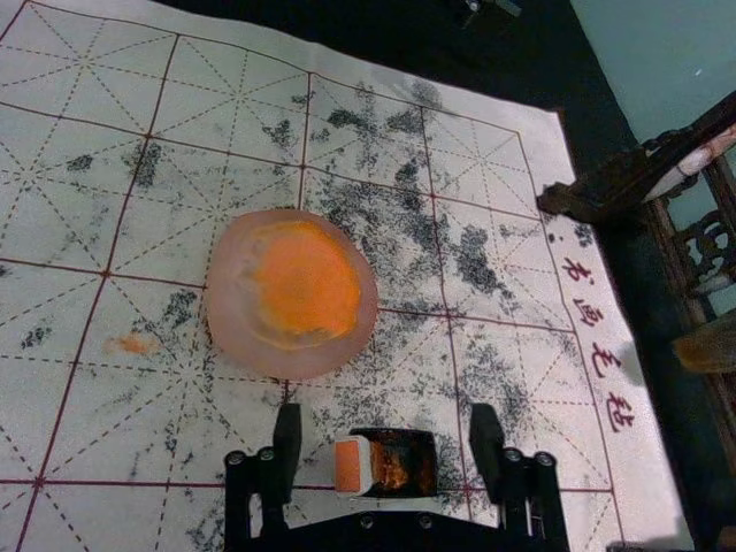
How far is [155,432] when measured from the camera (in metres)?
0.208

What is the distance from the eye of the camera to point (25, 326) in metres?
0.212

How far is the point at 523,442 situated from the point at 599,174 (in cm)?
20.8

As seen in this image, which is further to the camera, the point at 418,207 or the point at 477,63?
the point at 477,63

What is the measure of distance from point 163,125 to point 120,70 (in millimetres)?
54

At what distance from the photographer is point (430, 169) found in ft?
1.164

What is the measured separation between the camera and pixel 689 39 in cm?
44.4

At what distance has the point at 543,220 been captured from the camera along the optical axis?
0.369 meters

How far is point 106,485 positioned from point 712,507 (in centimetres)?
34.6

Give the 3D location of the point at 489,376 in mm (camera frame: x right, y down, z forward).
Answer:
(77, 62, 279)

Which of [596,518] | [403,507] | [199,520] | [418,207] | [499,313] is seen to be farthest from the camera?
[418,207]

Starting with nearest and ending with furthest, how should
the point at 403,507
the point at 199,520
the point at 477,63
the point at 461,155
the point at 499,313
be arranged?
the point at 199,520
the point at 403,507
the point at 499,313
the point at 461,155
the point at 477,63

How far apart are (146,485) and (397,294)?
16.8 cm

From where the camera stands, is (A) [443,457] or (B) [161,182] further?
(B) [161,182]

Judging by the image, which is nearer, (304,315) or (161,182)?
(304,315)

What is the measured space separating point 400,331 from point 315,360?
6.2cm

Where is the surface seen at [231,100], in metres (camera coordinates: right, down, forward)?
(-0.095, -0.125, 0.320)

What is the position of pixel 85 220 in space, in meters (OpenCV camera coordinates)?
(-0.153, -0.031, 0.245)

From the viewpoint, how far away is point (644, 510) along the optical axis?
26.7 centimetres

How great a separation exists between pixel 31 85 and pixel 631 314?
1.447ft

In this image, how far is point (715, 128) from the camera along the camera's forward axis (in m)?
0.284

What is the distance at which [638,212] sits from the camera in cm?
34.9

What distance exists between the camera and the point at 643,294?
1.183 ft
